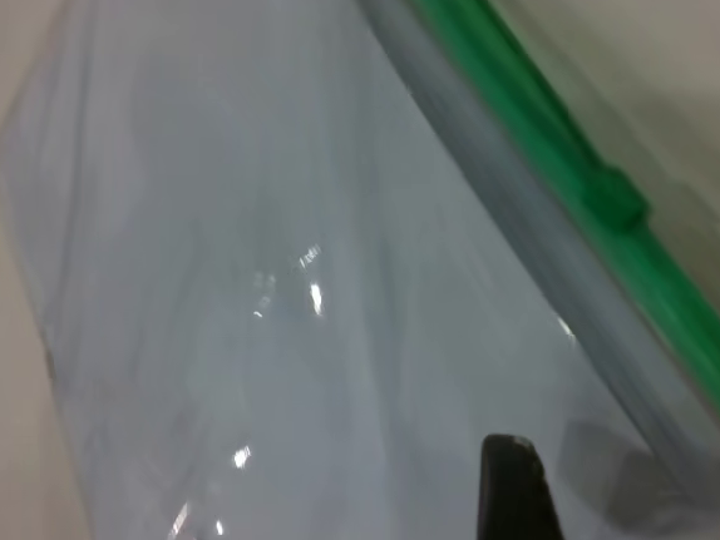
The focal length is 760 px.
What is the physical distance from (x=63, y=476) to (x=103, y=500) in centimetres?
3.3

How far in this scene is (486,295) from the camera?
17.3 centimetres

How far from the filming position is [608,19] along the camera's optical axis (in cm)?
16.1

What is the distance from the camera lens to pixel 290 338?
21.6 cm

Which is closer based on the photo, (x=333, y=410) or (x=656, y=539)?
(x=656, y=539)

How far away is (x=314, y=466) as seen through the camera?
0.678ft

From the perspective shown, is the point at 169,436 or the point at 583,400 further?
the point at 169,436

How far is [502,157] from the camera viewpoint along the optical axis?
174 mm

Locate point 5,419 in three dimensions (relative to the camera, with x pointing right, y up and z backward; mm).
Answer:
(-160, -68, -347)

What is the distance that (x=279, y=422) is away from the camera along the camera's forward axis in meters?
0.217

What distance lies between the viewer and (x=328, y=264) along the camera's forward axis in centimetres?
20.7

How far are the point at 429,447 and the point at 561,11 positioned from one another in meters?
0.103

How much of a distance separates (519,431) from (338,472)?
56 millimetres

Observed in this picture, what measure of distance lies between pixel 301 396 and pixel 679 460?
0.332 feet

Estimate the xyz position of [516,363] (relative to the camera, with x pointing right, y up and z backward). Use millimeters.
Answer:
(34, -21, -167)

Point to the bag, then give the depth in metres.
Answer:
(280, 287), 0.220 metres

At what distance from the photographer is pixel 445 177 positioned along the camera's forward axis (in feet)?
0.598

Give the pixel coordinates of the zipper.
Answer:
[532,110]

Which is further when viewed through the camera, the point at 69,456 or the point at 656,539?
the point at 69,456
